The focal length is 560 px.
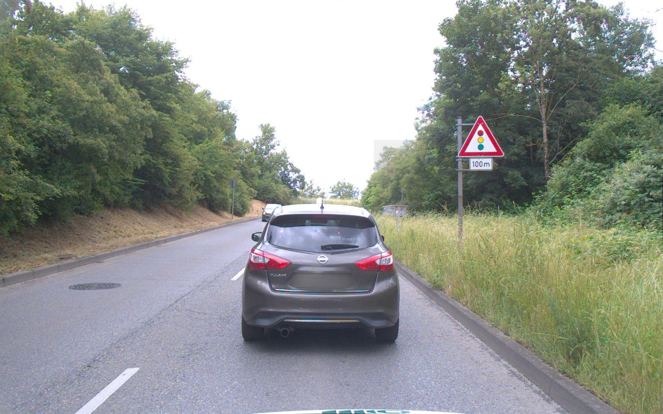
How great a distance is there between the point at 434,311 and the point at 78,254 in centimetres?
927

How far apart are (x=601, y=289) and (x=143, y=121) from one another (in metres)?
14.5

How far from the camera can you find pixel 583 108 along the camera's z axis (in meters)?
28.4

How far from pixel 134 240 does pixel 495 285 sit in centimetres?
1352

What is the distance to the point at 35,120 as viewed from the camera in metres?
13.5

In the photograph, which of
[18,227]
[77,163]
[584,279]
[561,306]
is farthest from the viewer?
[77,163]

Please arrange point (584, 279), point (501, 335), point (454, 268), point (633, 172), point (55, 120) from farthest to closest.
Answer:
point (633, 172)
point (55, 120)
point (454, 268)
point (501, 335)
point (584, 279)

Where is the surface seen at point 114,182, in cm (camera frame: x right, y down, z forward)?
(-868, -79, 2177)

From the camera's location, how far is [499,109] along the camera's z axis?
29.8 metres

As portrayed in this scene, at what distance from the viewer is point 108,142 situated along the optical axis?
15061mm

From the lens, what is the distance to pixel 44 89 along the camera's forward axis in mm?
15032

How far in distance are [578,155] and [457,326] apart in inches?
731

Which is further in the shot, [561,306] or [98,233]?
[98,233]

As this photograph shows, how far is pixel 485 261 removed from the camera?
27.1 ft

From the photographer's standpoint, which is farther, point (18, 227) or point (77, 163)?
point (77, 163)

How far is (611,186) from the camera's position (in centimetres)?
1834

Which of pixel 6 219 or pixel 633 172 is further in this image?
pixel 633 172

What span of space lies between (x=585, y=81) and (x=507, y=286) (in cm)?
2886

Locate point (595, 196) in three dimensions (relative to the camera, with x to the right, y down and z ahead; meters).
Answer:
(9.41, -0.24, 20.29)

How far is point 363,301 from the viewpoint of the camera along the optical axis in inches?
224

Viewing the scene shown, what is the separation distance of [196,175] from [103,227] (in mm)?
14452

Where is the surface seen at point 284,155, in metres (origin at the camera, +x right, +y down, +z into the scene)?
(-7.36, -6.44, 78.07)

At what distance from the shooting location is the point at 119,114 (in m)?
16.9
